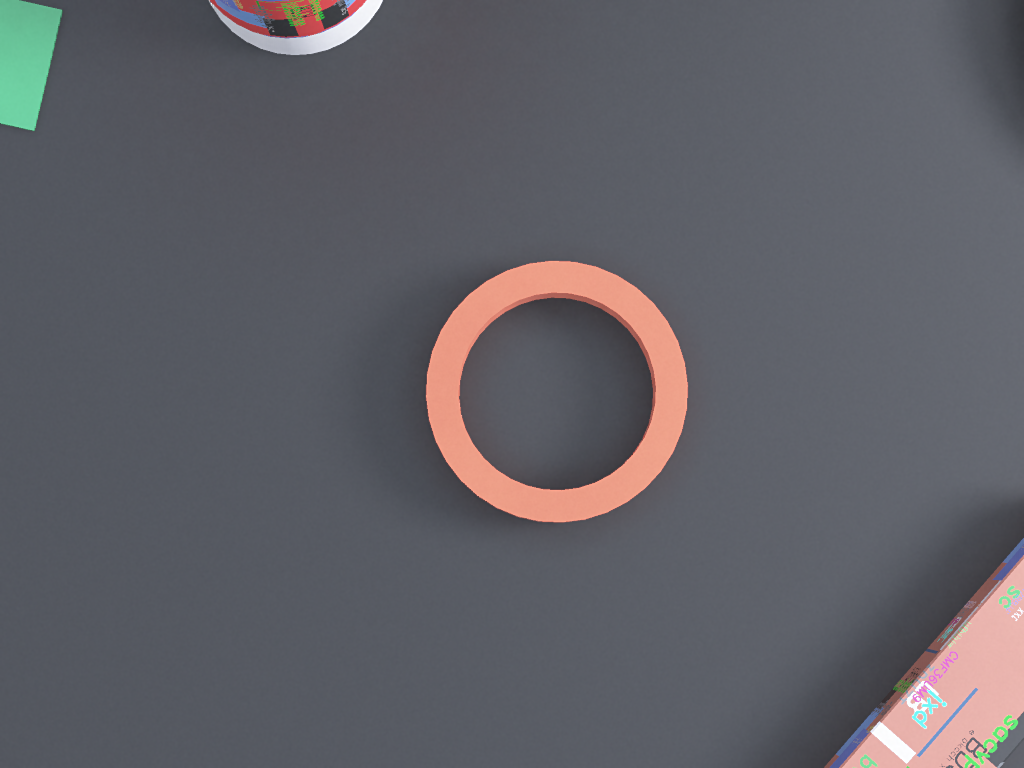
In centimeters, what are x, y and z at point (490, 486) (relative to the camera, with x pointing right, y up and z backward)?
(-0.8, -3.9, -116.4)

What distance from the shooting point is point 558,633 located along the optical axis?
118.5 cm

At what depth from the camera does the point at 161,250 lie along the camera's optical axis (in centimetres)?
119.3

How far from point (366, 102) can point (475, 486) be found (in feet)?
0.523

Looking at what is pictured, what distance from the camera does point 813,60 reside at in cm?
119.7

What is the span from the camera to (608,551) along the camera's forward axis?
1187 millimetres

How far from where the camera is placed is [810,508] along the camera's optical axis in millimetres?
1188

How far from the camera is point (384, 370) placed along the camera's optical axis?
46.88 inches

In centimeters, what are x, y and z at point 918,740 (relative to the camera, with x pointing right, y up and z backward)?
(15.3, -13.4, -114.7)

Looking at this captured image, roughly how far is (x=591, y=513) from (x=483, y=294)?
9.4 centimetres

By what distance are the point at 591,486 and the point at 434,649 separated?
0.091 meters

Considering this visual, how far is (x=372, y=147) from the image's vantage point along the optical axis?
1.195 m

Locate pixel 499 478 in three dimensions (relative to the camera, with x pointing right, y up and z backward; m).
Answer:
(-0.005, -0.036, -1.164)

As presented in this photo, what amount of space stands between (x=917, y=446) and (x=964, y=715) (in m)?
0.110

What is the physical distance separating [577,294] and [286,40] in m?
0.148

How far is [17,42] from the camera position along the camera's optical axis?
119.5 centimetres

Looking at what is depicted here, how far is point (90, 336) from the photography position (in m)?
1.191

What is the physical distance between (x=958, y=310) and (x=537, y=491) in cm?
18.2
